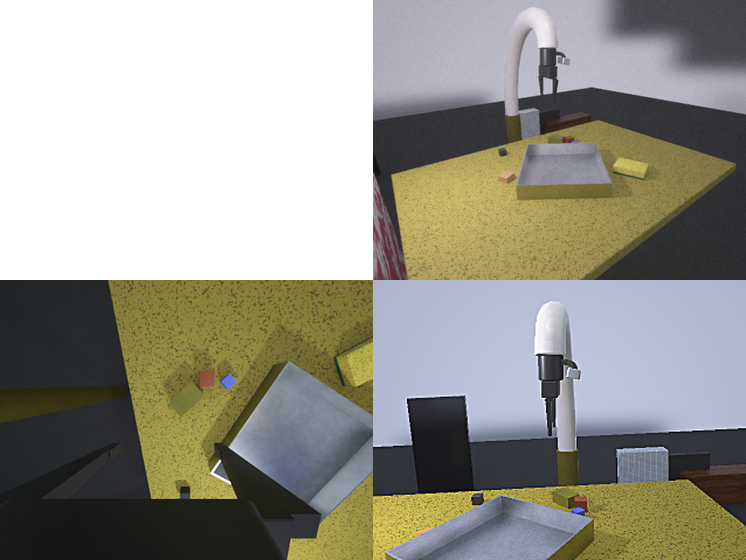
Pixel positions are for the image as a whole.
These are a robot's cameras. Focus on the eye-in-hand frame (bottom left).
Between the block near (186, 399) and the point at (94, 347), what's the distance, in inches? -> 41.9in
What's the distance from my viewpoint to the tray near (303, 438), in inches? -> 13.4in
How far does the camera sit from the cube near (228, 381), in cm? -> 29.6cm
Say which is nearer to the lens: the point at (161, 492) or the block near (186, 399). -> the block near (186, 399)
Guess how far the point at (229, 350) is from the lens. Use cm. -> 30.1cm
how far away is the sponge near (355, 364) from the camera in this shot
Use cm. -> 27.4cm
